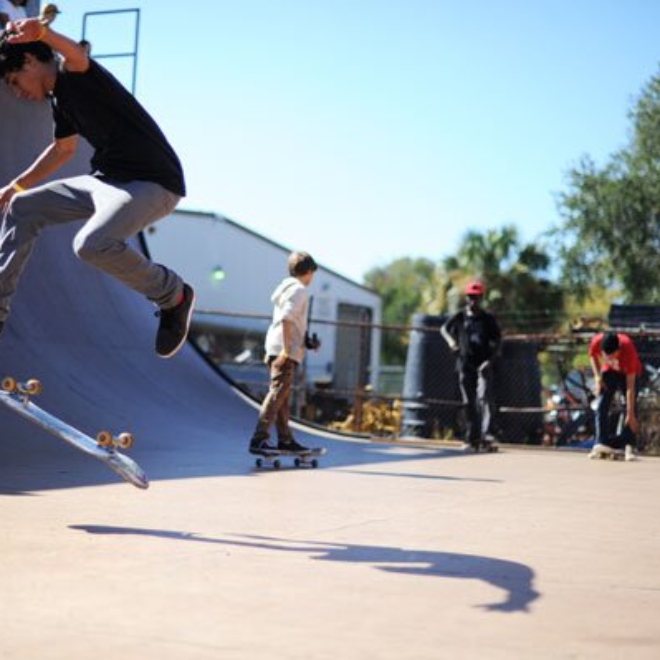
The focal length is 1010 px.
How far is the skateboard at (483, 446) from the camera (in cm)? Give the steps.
Edges: (463, 446), (498, 446)
Real span ≈ 40.4 cm
Span in the image = 498 - 463 = 35 px
Depth = focal length × real span / span in the image = 1010 × 40.4 / 35 = 1165.8 cm
